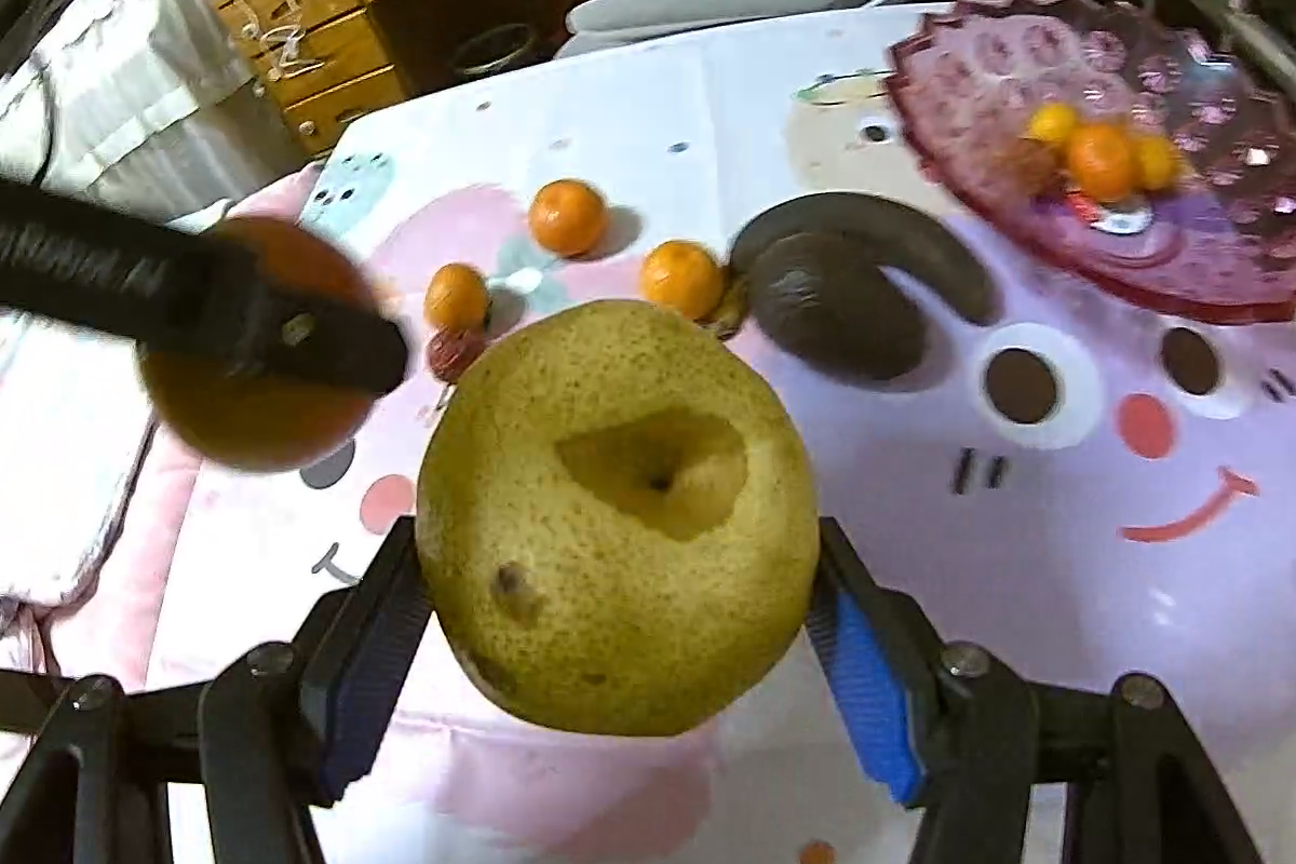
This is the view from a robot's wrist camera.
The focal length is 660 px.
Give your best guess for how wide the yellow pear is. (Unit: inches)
2.5 in
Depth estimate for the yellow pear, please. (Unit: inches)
3.5 in
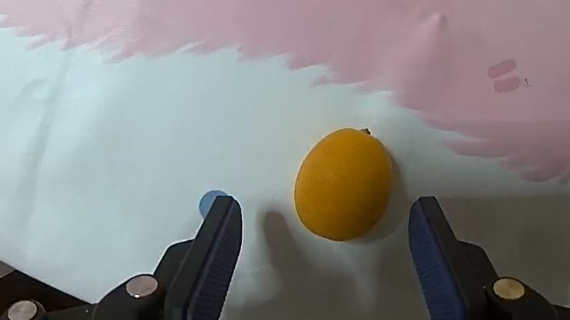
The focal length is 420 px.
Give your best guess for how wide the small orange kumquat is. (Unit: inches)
1.2 in
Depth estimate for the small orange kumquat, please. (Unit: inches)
4.9 in
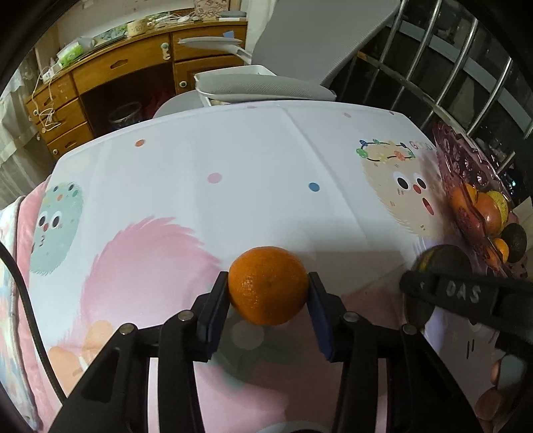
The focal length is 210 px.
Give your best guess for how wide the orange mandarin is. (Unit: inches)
1.6 in
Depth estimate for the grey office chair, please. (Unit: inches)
9.6 in
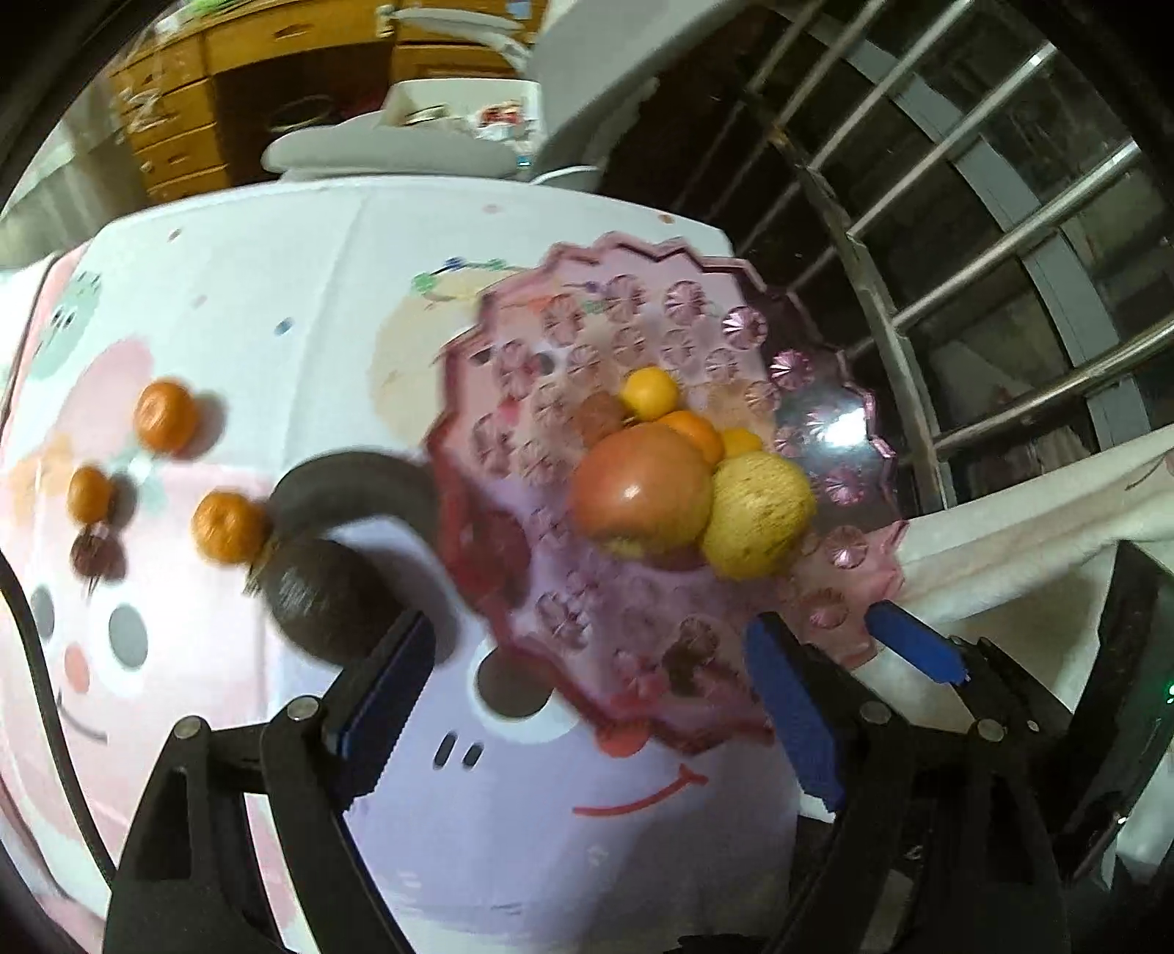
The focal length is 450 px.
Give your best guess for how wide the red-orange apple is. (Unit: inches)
2.6 in
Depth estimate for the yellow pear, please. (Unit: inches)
7.9 in
